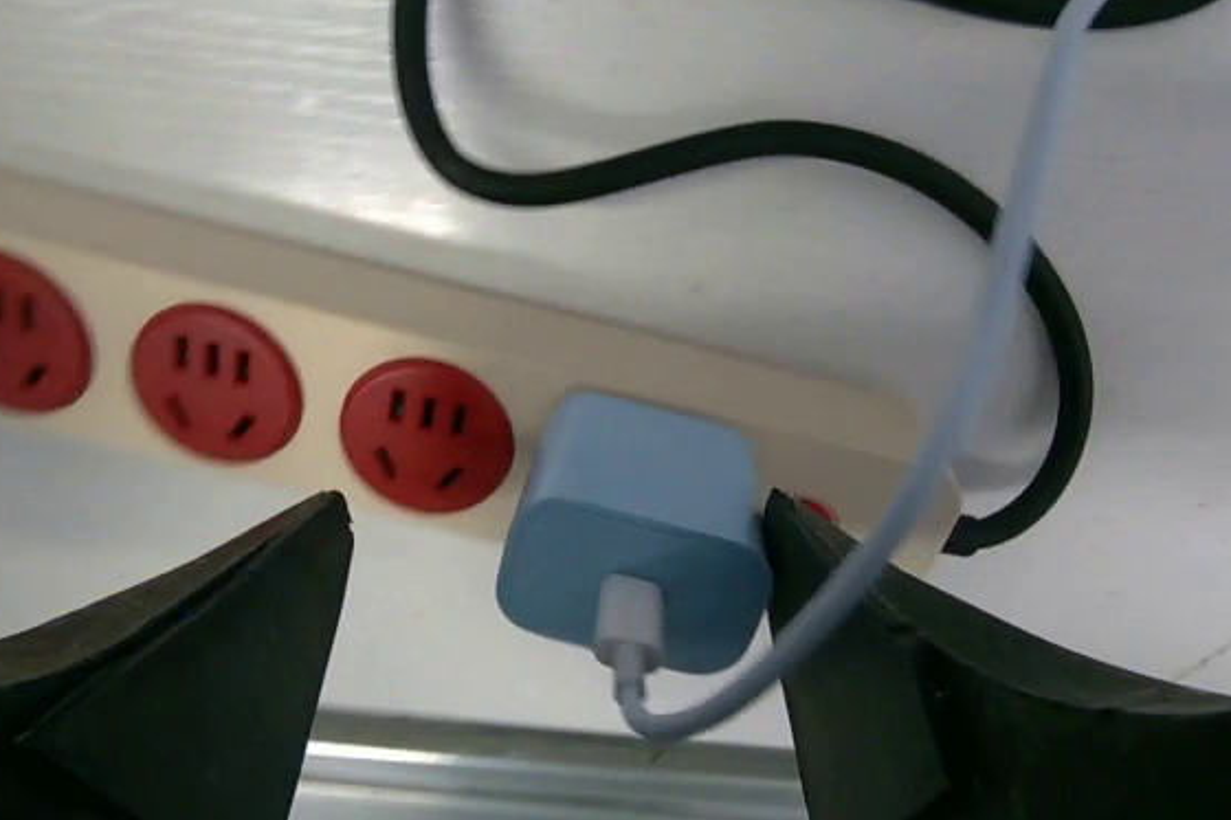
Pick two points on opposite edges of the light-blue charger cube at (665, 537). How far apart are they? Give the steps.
Actual size ≈ 4.0 cm
Opposite edges: (520, 501), (765, 563)
Size in pixels = √((765 − 520)² + (563 − 501)²) = 253 px
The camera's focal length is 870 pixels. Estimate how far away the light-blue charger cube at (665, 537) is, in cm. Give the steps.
Distance = focal length × actual size ÷ size in pixels = 870 × 4.0 ÷ 253 = 13.8 cm
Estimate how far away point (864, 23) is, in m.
0.172
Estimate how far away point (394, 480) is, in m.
0.184
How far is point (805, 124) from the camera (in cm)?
17.3
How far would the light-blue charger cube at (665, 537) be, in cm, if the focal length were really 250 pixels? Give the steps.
Distance = focal length × actual size ÷ size in pixels = 250 × 4.0 ÷ 253 = 4.0 cm
